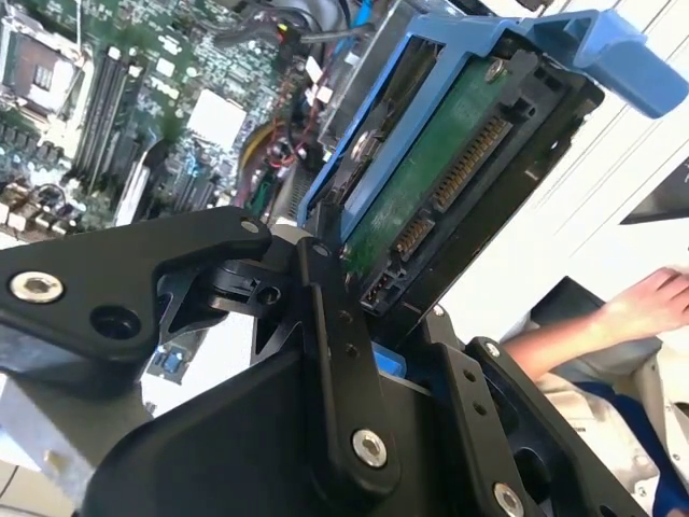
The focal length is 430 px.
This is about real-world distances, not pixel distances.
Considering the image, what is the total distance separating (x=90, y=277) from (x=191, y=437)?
0.105 ft

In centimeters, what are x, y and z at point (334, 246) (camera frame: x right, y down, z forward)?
(-0.2, -0.3, 12.6)

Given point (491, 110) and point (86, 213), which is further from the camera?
point (86, 213)

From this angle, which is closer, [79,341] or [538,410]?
[79,341]

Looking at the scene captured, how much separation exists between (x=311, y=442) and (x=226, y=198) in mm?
433

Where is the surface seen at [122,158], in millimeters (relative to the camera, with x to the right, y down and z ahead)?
(-236, -105, 454)

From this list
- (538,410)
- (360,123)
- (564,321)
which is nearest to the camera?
(538,410)

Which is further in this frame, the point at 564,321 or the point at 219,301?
the point at 564,321

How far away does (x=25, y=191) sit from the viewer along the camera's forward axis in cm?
47.2

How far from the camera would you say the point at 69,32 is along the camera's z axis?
39.3 centimetres

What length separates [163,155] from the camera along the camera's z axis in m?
0.44

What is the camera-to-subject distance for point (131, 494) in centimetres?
5.2

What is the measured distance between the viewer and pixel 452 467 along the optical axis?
0.256 feet

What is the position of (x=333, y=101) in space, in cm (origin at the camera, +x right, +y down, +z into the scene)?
(-0.7, -11.3, 31.2)

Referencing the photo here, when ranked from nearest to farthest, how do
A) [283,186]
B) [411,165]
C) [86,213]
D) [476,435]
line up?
[476,435]
[411,165]
[283,186]
[86,213]

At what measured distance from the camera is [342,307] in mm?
96

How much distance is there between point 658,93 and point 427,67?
0.08 metres

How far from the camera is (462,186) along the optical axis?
0.335 ft

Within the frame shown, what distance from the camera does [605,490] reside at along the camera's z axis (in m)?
0.09

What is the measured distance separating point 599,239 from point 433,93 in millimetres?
523

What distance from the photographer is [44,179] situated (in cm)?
46.5

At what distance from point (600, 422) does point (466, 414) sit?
0.94 meters

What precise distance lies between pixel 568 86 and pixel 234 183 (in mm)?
415
